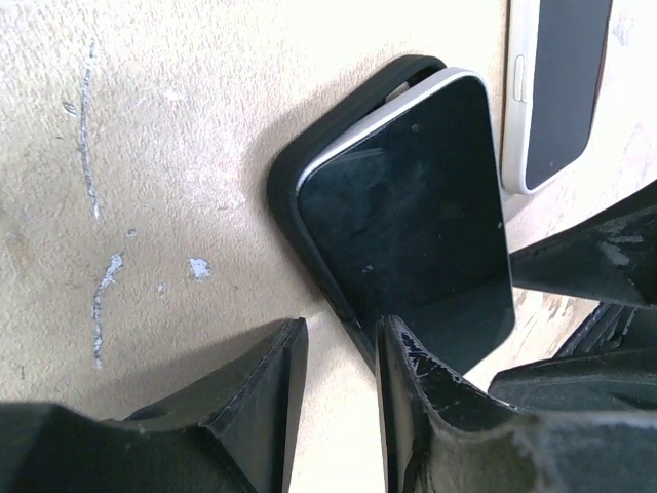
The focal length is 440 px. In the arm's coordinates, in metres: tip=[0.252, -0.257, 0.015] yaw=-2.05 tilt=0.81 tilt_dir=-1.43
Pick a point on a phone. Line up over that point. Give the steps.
Phone: pixel (397, 204)
Where the gripper would land: (337, 323)
Offset right in the image ≈ 0.019 m
Offset up in the image ≈ 0.041 m
Image right, in the arm's axes = (cos(yaw), sin(yaw)) = (cos(-2.05), sin(-2.05)) = (-0.461, -0.887)
Image up, in the arm's axes = (-sin(yaw), cos(yaw)) = (0.887, -0.461)
Move = offset right × image right + offset up × image up = 0.019 × (-0.461, -0.887) + 0.041 × (0.887, -0.461) = (0.028, -0.036) m
Goal = tip + move = (0.252, -0.257) + (0.028, -0.036) = (0.280, -0.293) m
Length of the move = √(0.028² + (-0.036)²) = 0.046 m
Lined up before the move (within 0.02 m)? 0.046 ≥ 0.02, so no
